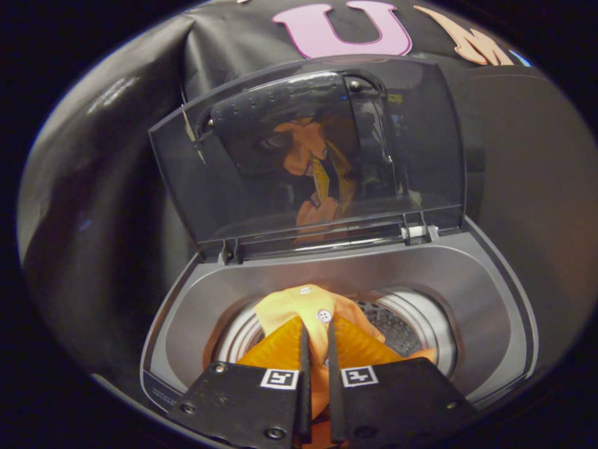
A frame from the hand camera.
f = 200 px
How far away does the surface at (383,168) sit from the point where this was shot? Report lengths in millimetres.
186 mm
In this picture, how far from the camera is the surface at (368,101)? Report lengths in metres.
0.151 m
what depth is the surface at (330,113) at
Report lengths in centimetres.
16.3 cm
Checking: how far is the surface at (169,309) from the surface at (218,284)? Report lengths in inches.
3.0 in
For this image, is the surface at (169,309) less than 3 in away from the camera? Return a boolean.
False
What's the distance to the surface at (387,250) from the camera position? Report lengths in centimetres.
17.2 cm
